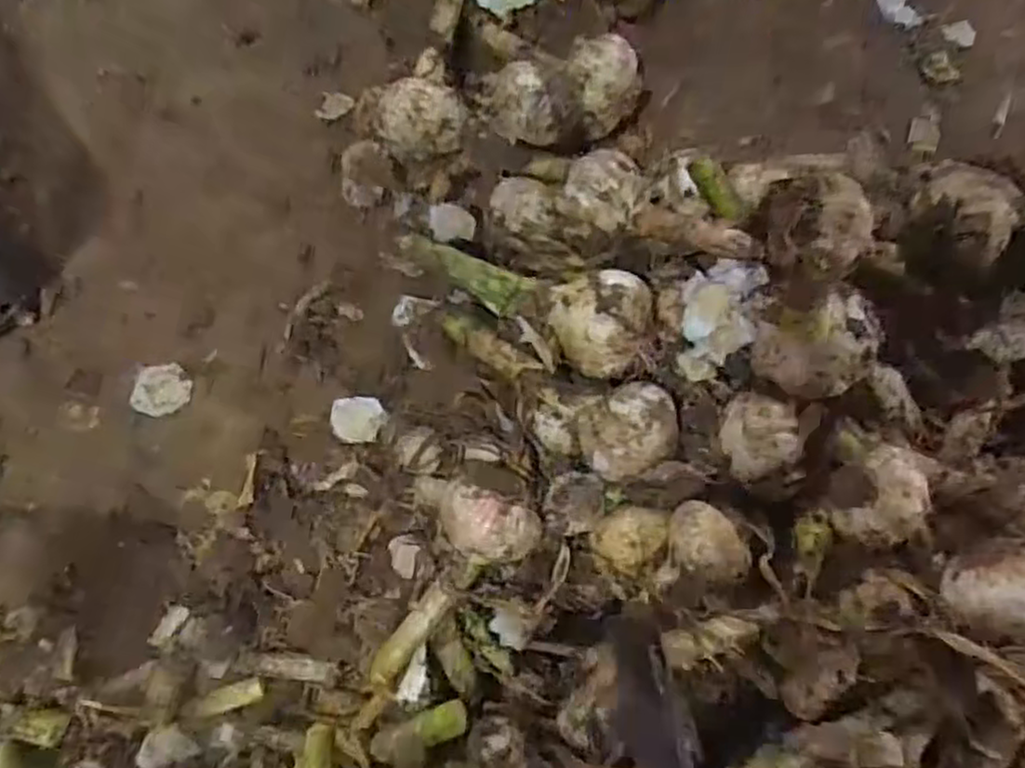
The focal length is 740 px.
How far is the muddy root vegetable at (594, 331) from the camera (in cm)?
39.5
